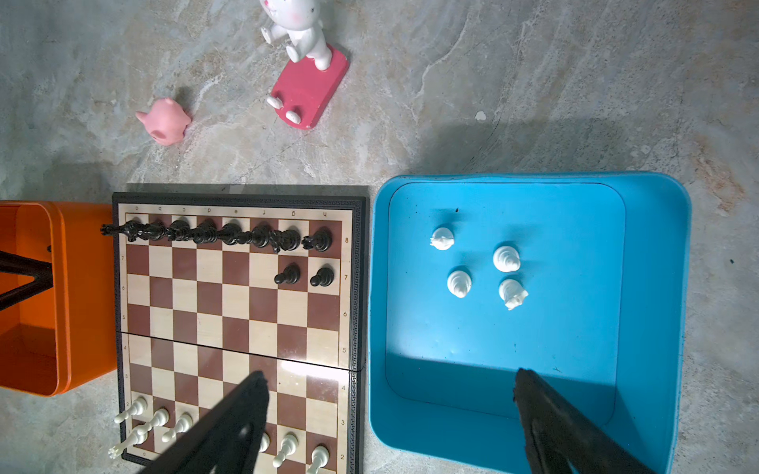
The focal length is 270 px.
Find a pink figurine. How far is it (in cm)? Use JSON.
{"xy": [167, 121], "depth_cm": 26.1}
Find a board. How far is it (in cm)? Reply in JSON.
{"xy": [209, 323], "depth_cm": 26.9}
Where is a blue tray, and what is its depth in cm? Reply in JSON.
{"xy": [597, 231], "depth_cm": 20.5}
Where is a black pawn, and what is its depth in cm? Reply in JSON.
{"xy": [288, 277], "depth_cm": 23.4}
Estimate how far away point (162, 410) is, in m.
0.286
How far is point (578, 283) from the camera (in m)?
0.208
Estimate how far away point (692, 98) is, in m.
0.191
